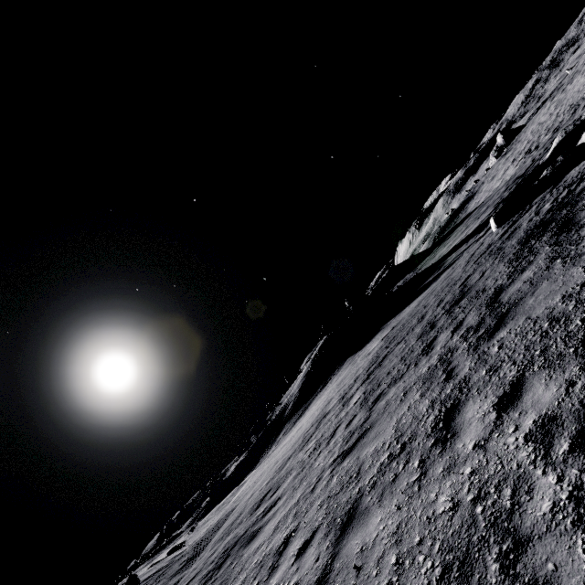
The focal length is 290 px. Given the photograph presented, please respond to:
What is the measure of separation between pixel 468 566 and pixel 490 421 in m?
1.67

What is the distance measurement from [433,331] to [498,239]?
6.05 m

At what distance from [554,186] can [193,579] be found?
62.6 feet

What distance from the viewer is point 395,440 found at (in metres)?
5.34

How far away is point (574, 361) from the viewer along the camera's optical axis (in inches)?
127

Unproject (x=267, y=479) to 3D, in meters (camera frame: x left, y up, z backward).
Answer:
(1.12, -8.31, -13.01)

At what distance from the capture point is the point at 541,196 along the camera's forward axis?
38.4 feet

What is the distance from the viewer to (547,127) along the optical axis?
44.4 m

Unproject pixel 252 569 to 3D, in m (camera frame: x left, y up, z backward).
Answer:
(0.84, -5.88, -6.20)

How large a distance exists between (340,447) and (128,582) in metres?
14.7

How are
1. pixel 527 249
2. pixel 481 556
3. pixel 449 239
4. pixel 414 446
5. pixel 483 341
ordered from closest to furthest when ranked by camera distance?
pixel 481 556 < pixel 414 446 < pixel 483 341 < pixel 527 249 < pixel 449 239

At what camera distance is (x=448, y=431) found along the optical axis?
164 inches

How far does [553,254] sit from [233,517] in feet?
48.5

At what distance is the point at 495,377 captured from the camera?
424cm

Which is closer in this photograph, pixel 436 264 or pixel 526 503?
pixel 526 503

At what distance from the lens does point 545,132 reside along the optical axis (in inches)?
1693

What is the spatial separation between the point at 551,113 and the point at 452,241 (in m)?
44.5

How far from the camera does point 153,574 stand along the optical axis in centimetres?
1466

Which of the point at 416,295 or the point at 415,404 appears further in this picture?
the point at 416,295

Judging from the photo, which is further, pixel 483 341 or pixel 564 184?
pixel 564 184

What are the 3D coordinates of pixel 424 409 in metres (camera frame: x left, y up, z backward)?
(-2.41, -2.13, -5.35)

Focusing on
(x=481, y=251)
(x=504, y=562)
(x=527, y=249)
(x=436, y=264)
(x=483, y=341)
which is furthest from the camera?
(x=436, y=264)

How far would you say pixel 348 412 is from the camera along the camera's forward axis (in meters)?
9.88
